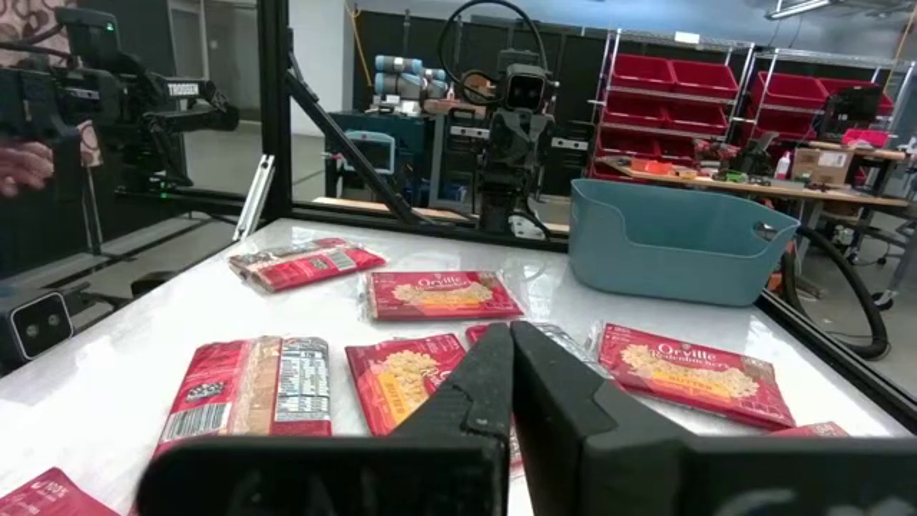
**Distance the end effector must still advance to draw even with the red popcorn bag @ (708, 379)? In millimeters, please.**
248 millimeters

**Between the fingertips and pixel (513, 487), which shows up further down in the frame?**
pixel (513, 487)

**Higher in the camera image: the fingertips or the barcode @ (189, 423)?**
the fingertips

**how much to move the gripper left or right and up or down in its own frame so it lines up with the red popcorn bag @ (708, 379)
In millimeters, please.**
right by 207 millimeters, down by 184 millimeters

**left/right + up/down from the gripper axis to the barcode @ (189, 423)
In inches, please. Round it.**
left by 7 inches, down by 6 inches

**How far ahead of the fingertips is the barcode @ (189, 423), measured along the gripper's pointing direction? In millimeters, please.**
143 millimeters

